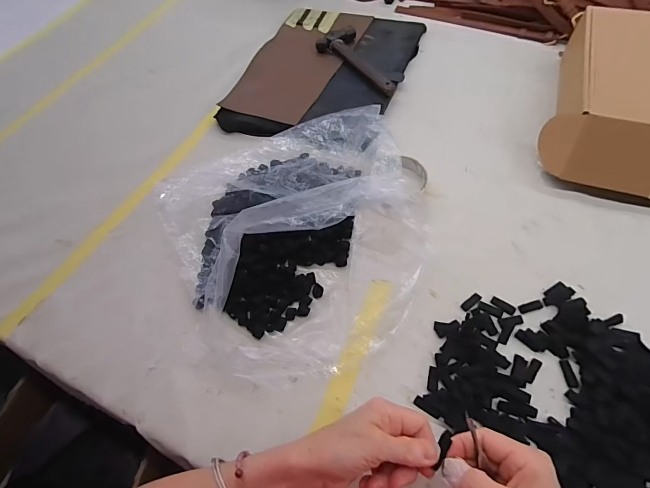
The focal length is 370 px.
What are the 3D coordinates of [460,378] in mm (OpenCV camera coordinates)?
(138, 138, 393)

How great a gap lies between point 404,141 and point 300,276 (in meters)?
0.282

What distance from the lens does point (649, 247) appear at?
0.476 meters

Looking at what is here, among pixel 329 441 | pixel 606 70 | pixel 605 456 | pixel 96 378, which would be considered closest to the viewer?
pixel 329 441

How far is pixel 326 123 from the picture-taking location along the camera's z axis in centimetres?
55.4

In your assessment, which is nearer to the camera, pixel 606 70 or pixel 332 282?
pixel 332 282

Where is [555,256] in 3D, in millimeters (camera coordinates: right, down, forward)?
(276, 15, 470)

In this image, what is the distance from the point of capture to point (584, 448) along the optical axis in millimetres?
355

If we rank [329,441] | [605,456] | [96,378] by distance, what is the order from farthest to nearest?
[96,378], [605,456], [329,441]

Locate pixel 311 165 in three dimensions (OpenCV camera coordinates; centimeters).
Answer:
(-2.0, -10.9, 51.9)

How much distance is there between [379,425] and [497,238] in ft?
0.976

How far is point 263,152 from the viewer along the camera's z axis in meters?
0.565

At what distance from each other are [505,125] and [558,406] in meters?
0.397

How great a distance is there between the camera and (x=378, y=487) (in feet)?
0.985

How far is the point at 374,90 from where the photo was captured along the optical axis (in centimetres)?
62.7

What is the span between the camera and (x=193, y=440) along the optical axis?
380 mm

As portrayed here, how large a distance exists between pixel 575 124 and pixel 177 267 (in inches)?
20.90

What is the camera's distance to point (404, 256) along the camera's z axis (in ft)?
1.488

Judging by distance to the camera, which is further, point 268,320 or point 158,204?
point 158,204

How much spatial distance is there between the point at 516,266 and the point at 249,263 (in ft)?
1.071

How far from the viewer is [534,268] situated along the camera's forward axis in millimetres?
464

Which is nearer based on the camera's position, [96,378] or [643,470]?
[643,470]

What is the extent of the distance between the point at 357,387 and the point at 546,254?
282 mm
